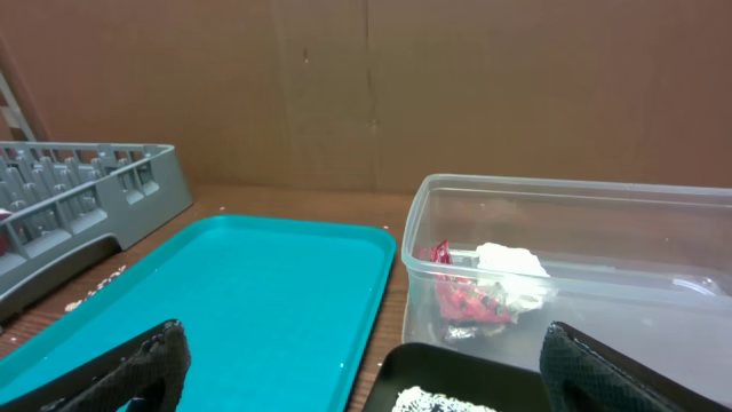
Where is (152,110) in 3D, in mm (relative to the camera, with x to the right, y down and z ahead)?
(-399, -179, 701)

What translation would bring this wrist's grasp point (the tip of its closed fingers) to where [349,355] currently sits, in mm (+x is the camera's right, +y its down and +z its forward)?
(-11, 97, 228)

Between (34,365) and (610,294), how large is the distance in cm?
46.9

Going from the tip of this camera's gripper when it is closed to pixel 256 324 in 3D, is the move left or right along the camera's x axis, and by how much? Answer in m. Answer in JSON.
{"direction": "left", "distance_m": 0.103}

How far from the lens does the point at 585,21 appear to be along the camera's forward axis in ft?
1.523

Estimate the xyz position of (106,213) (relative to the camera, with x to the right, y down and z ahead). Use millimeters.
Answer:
(-333, 12, 479)

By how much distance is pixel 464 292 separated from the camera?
0.882 feet

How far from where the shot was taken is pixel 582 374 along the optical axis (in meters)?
0.077

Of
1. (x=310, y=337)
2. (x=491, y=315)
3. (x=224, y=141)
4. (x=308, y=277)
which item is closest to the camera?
(x=491, y=315)

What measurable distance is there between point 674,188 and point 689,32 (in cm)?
22.0

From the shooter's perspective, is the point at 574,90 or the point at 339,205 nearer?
the point at 574,90

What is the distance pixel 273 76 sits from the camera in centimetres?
60.6

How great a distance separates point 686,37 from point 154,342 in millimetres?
615

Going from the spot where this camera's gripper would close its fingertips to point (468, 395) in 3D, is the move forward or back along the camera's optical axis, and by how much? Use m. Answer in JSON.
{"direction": "forward", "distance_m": 0.178}

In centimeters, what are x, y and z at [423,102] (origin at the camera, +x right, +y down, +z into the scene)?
(9.2, -15.4, 56.2)

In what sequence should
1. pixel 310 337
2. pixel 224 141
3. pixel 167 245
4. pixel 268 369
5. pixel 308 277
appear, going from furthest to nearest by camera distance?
pixel 224 141 → pixel 167 245 → pixel 308 277 → pixel 310 337 → pixel 268 369

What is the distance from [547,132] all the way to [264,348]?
47.1 cm

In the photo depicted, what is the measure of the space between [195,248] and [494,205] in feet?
1.266

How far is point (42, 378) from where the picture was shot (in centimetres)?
31.6

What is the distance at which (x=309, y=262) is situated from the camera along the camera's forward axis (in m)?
0.456

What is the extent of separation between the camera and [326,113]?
610 mm

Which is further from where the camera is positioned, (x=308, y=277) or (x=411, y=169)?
(x=411, y=169)

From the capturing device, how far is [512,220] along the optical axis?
1.360 feet

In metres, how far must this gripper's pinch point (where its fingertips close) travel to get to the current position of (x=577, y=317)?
0.220

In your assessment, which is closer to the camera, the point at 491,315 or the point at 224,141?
the point at 491,315

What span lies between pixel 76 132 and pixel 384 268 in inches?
30.15

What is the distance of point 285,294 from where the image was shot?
15.85 inches
